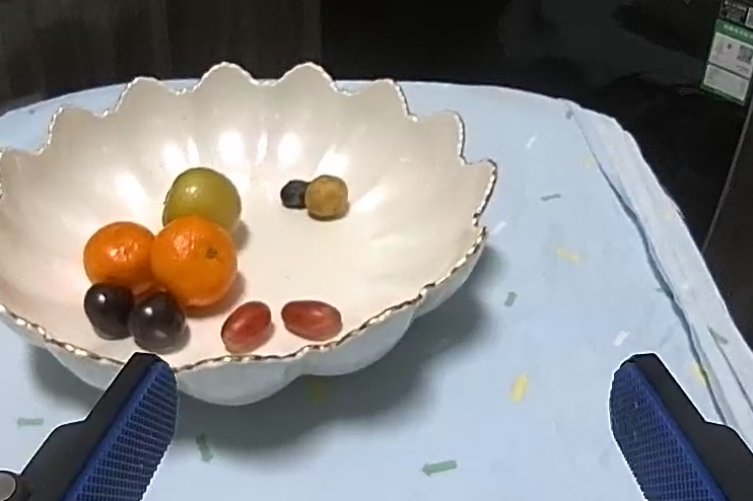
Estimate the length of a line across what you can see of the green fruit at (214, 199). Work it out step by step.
True size ≈ 4.2 cm
Edges: (167, 196), (241, 202)
Size in the image = √((241 − 167)² + (202 − 196)²) = 74 px
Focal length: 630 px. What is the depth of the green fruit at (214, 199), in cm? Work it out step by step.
Depth = focal length × true size ÷ size in the image = 630 × 4.2 ÷ 74 = 35.8 cm
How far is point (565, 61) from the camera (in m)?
0.591
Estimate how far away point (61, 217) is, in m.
0.340
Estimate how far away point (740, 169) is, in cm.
48.6
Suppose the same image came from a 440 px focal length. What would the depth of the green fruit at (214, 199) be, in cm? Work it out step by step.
Depth = focal length × true size ÷ size in the image = 440 × 4.2 ÷ 74 = 25.0 cm
